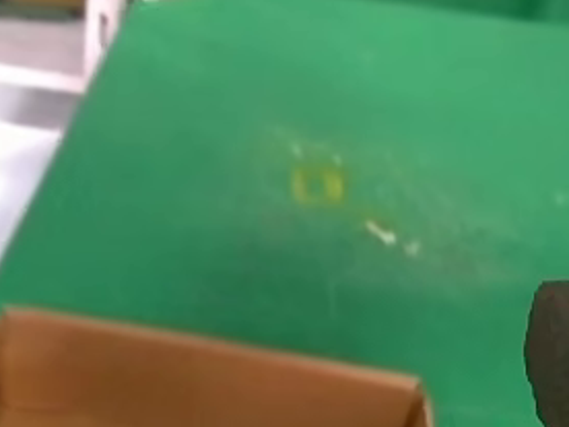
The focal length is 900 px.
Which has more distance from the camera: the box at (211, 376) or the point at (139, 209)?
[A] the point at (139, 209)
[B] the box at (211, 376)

[A]

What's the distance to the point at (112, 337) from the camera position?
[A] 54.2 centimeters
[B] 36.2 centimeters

[B]

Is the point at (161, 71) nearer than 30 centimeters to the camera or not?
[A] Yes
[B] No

[B]

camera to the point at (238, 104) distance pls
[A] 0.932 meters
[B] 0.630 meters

[B]

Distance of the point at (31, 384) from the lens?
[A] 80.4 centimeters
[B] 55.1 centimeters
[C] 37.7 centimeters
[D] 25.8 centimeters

[C]

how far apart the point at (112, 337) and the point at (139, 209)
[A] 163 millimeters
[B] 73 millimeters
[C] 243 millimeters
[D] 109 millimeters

[A]

